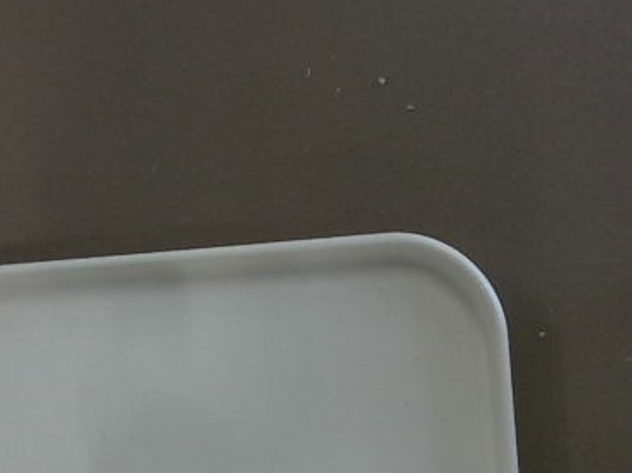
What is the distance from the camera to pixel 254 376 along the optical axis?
269mm

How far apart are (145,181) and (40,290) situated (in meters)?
0.055

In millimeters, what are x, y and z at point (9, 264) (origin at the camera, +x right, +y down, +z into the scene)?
(-111, 10, 290)

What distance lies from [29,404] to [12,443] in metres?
0.016

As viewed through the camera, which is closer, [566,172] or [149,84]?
[566,172]

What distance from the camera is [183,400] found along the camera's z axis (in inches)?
10.78

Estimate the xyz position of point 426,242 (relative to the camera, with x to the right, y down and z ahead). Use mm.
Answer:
(35, 2, 250)

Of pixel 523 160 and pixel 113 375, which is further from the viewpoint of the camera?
pixel 113 375

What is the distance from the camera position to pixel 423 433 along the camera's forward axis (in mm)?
256

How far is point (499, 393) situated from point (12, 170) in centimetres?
18.9

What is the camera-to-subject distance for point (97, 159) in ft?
0.931

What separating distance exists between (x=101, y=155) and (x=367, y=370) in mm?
121

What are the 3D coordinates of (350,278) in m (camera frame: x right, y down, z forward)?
(0.011, 0.014, 0.262)

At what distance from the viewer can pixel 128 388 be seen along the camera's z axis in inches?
10.95

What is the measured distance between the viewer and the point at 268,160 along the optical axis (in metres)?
0.271

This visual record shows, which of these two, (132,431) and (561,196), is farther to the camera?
(132,431)

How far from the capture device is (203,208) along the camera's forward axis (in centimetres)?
27.5

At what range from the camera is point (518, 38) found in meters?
0.254

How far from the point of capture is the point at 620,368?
24.5 centimetres

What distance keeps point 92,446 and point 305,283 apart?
9.7 cm

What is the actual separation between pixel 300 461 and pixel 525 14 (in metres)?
0.165
